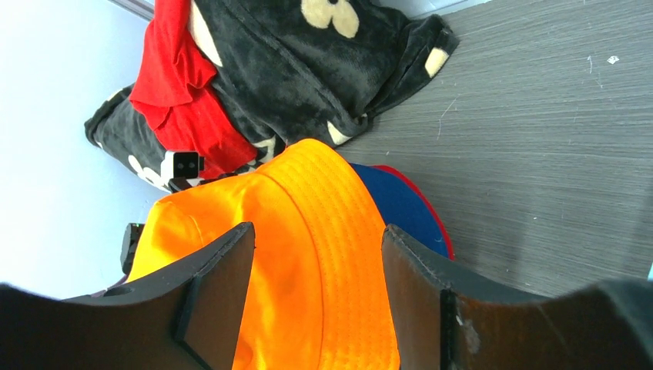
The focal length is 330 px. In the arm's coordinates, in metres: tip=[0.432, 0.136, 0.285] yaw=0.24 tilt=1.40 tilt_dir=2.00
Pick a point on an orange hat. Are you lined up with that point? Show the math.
Orange hat: at (316, 325)
Where the gripper would land if lowered straight down: (521, 291)
Offset right in the picture ≈ -0.056 m
Offset up in the picture ≈ -0.036 m
Picture right, in the arm's axes = (cos(yaw), sin(yaw)) = (cos(0.24), sin(0.24)) = (0.971, 0.238)
Picture up, in the arm's axes = (-sin(yaw), cos(yaw)) = (-0.238, 0.971)
Move = offset right · picture right + offset up · picture up = -0.056 · (0.971, 0.238) + (-0.036) · (-0.238, 0.971) = (-0.046, -0.048) m
Goal = tip + move = (0.432, 0.136) + (-0.046, -0.048) = (0.386, 0.088) m
Length of the move = √((-0.046)² + (-0.048)²) = 0.066 m
Lined up (within 0.02 m)? 0.066 ≥ 0.02, so no
